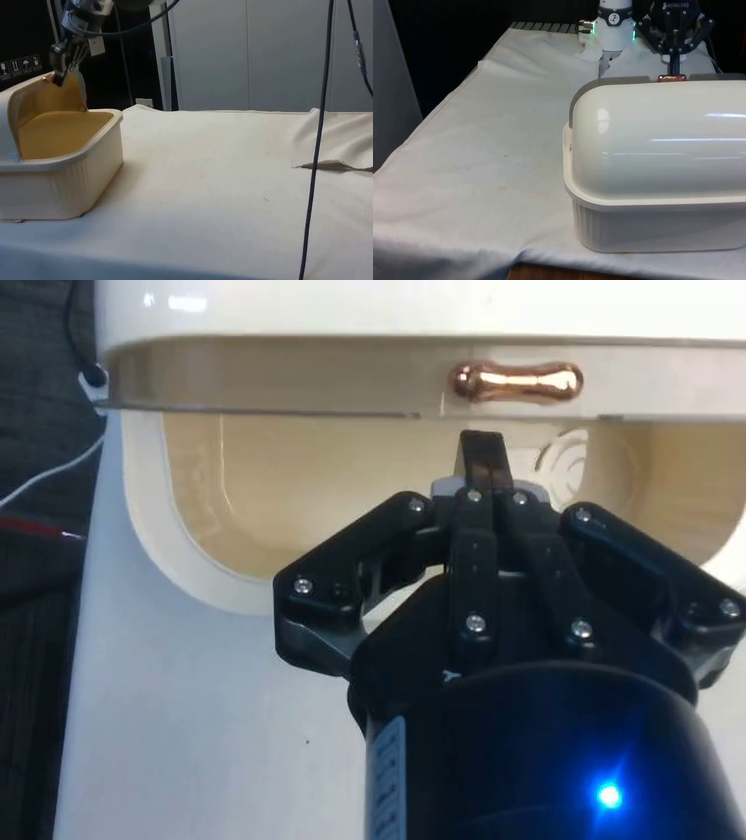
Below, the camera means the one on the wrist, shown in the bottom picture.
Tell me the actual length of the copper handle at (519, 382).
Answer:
around 0.047 m
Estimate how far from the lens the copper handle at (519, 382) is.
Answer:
around 0.244 m
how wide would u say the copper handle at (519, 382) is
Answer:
around 0.011 m
